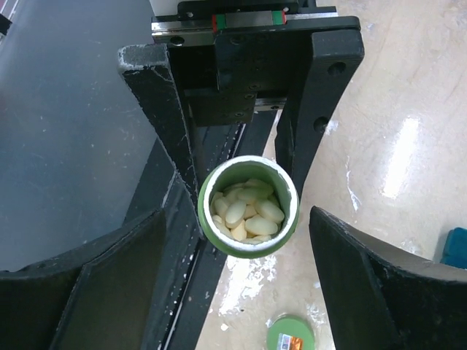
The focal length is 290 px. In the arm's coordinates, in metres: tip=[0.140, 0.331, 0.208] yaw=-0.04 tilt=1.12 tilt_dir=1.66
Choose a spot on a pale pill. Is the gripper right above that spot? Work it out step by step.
Pale pill: at (236, 211)
Where the gripper would land: (236, 213)
Offset right in the image: about 0.002 m
Offset up in the image: about 0.000 m
Image right, in the arm's axes = (cos(yaw), sin(yaw)) = (cos(-0.04), sin(-0.04)) = (0.999, -0.040)
Image up, in the arm's axes = (-sin(yaw), cos(yaw)) = (0.040, 0.999)
Move = offset right * image right + offset up * image up = 0.002 * (0.999, -0.040) + 0.000 * (0.040, 0.999) = (0.002, 0.000) m
Target = tip + move = (0.140, 0.331) + (0.002, 0.000) = (0.142, 0.331) m
Length of the move = sqrt(0.002^2 + 0.000^2) = 0.002 m
Lined up (within 0.02 m)? 0.002 < 0.02, so yes
